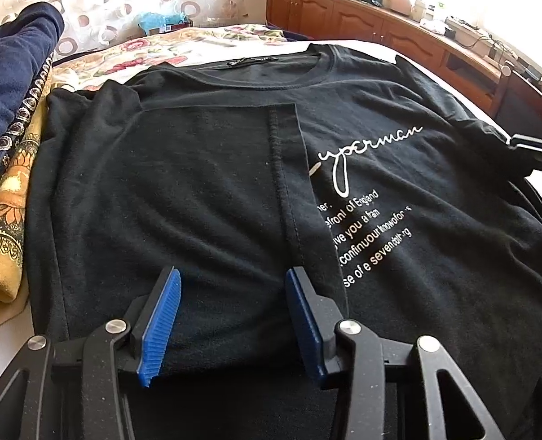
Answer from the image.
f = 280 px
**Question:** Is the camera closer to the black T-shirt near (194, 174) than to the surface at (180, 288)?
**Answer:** no

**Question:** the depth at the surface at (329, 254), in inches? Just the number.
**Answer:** 5

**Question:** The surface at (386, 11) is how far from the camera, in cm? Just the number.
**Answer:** 115

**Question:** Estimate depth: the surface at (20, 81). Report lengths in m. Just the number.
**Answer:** 0.11

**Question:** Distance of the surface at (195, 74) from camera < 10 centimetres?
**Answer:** no

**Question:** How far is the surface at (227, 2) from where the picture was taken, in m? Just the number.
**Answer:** 1.54

